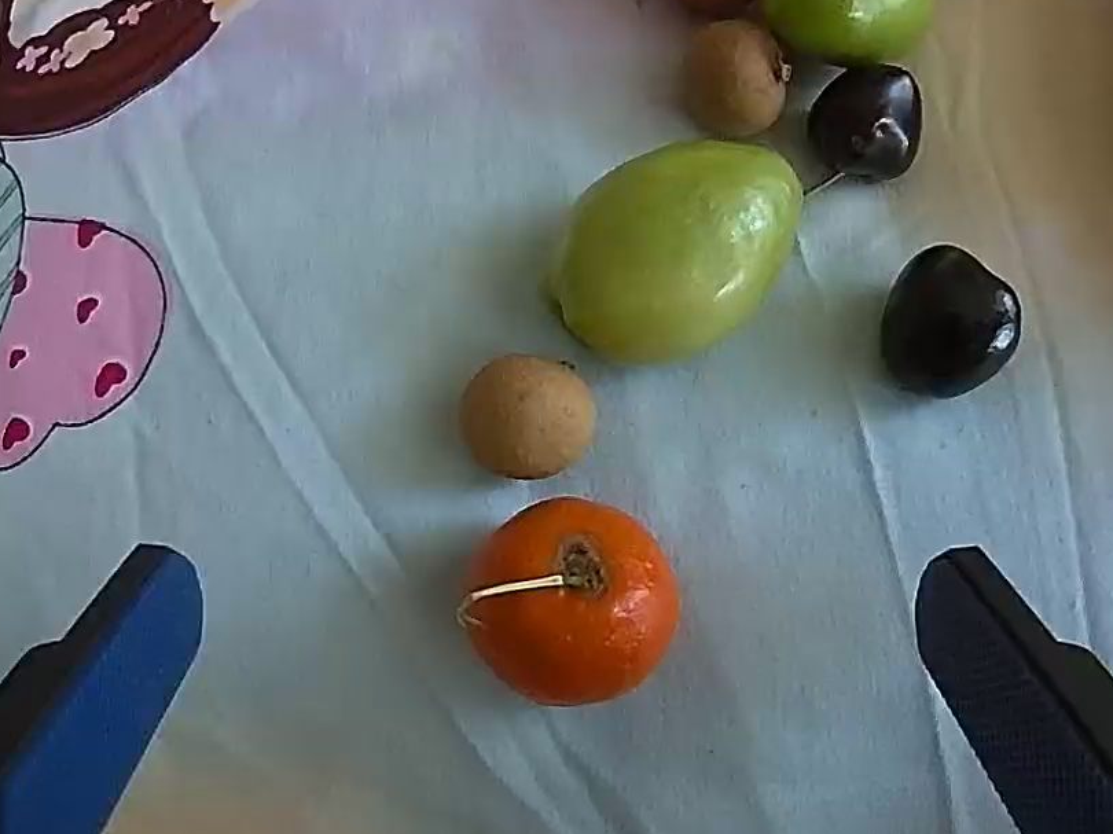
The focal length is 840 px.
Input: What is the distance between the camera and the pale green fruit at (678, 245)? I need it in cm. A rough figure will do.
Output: 15
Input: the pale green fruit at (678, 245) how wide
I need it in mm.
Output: 37
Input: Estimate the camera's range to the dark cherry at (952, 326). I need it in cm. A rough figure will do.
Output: 15
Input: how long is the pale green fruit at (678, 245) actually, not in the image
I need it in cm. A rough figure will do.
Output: 5
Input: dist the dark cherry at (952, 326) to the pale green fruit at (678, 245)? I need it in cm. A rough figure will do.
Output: 6
